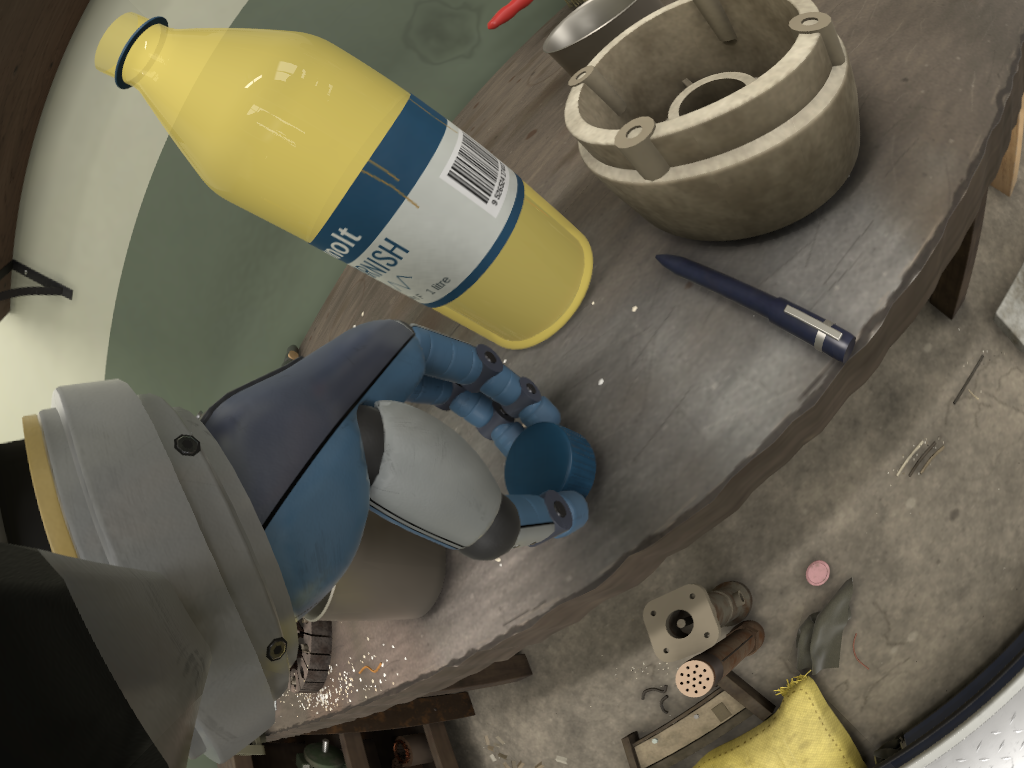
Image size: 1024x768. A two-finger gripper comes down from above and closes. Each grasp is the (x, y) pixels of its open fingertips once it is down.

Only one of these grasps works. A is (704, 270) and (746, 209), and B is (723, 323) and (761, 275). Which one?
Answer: B

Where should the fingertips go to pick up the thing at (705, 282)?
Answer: [[720, 331], [762, 266]]

